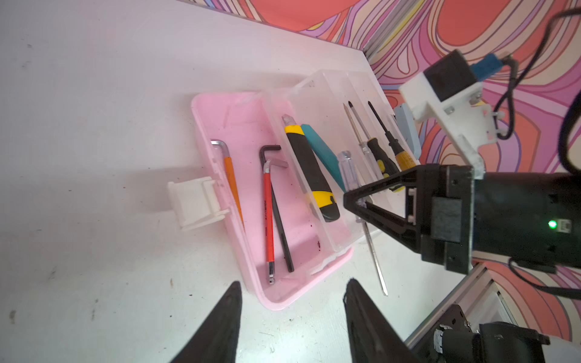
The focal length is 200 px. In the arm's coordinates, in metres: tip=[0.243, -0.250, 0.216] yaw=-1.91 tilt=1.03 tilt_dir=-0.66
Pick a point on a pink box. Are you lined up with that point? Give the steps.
Pink box: pixel (226, 126)
Spot straight below the gripper: (214, 295)
Offset right in the picture ≈ -0.022 m (measured in the arm's xy plane; from this camera angle, the point appears right of the landing spot)
Offset up in the picture ≈ 0.237 m
Picture right, in the arm's axes = (cos(yaw), sin(yaw)) = (cos(-1.91), sin(-1.91)) = (-0.333, -0.943)
Picture up, in the arm's axes = (-sin(yaw), cos(yaw)) = (0.943, -0.333)
Move = offset right * picture right + offset up * picture up = -0.022 * (-0.333, -0.943) + 0.237 * (0.943, -0.333) = (0.231, -0.058) m
Goal = tip + move = (0.243, -0.250) + (0.231, -0.058) = (0.474, -0.308) m
Distance to move = sqrt(0.231^2 + (-0.058)^2) = 0.238 m
Lined up (within 0.02 m)? 0.238 >= 0.02, so no
